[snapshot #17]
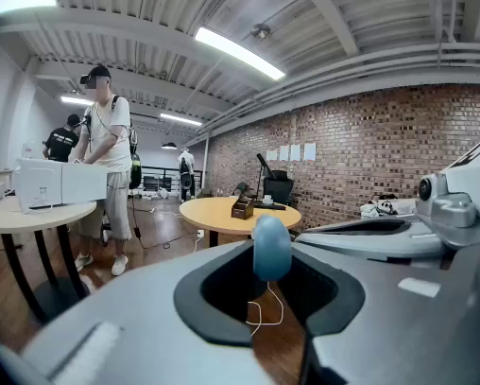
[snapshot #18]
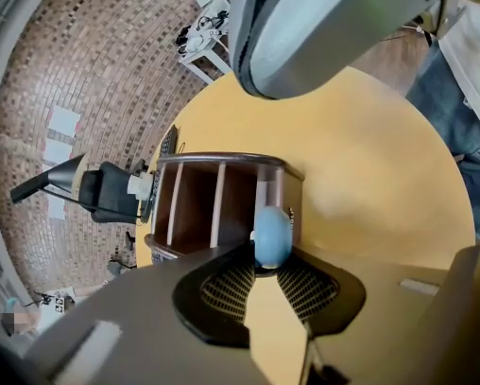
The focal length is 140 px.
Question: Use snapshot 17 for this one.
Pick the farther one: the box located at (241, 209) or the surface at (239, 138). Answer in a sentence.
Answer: The surface at (239, 138) is the more distant one.

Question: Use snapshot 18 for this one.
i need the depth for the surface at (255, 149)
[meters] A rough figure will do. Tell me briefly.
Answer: 0.2 m, roughly.

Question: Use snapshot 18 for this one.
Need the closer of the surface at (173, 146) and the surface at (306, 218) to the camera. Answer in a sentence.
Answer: The closer one is the surface at (306, 218).

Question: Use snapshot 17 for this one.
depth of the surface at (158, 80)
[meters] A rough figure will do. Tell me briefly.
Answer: 2.5 m, roughly.

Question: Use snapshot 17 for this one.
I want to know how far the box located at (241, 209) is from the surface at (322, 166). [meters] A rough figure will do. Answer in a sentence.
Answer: I'd say 1.7 m.

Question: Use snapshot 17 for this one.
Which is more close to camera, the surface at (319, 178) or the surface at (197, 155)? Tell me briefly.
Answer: Going with the surface at (319, 178).

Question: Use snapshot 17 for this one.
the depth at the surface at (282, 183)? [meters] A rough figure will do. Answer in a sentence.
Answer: It's about 2.3 m away.

